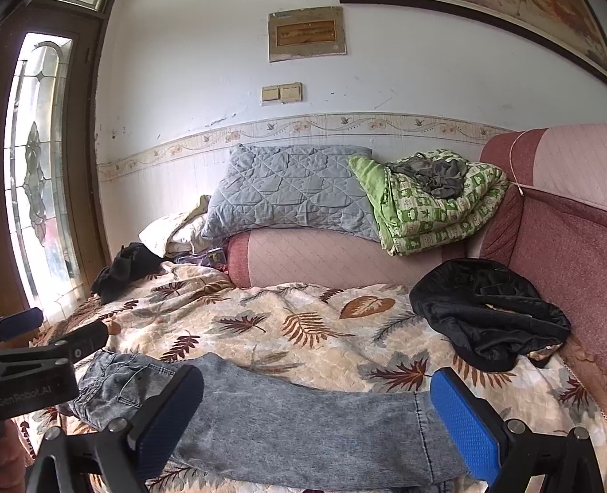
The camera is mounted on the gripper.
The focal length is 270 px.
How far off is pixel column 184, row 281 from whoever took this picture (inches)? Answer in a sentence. The image puts pixel column 184, row 281 at a depth of 33.3 inches.
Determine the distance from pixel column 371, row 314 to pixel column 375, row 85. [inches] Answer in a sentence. The actual distance between pixel column 371, row 314 and pixel column 375, row 85 is close to 35.7 inches.
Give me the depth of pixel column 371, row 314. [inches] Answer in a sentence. The image puts pixel column 371, row 314 at a depth of 24.8 inches.
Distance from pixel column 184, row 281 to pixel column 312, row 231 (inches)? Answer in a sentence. The distance separating pixel column 312, row 231 and pixel column 184, row 281 is roughly 17.9 inches.
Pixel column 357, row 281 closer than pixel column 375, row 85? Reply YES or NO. YES
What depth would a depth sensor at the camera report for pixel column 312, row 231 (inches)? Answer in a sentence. In camera coordinates, pixel column 312, row 231 has a depth of 34.0 inches.
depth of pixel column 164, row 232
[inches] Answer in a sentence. Looking through the camera, pixel column 164, row 232 is about 36.8 inches away.
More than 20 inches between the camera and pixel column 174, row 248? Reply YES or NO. YES
